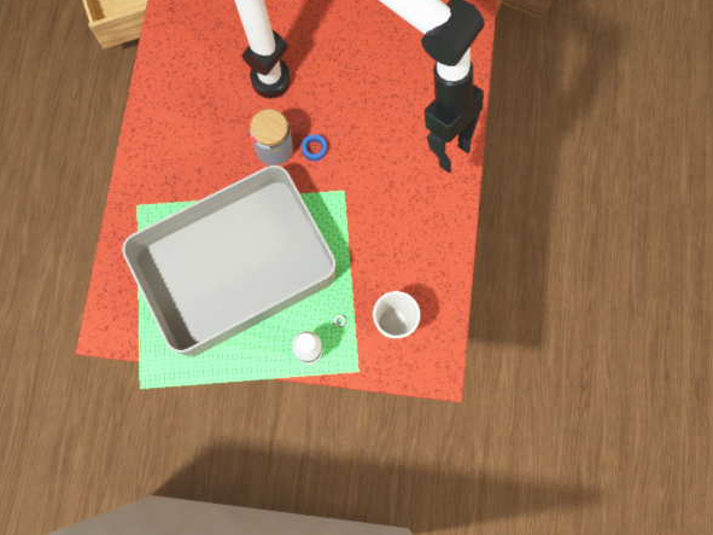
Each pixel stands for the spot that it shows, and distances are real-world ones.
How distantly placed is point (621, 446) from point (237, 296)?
1.302 m

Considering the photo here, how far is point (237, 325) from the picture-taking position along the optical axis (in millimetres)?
1235

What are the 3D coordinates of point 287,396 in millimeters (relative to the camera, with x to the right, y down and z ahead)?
(-197, 369, 2079)

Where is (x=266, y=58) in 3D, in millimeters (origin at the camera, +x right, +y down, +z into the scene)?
(-160, -368, 1278)

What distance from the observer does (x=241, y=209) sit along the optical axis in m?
1.361

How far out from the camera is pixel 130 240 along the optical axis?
50.09 inches

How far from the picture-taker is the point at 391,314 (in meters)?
1.325

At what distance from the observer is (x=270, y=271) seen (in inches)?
52.67

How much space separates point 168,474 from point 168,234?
95.1 centimetres

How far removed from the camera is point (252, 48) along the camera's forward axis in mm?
1267

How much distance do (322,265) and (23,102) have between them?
1427 mm

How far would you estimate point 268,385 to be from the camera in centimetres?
208.4

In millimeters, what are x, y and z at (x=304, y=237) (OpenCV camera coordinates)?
(-97, -56, 1353)

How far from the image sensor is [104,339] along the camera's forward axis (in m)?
1.309

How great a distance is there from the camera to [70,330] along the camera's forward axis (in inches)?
82.89

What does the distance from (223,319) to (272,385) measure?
2.641ft

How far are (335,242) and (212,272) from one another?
234mm

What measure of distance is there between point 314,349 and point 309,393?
912 millimetres
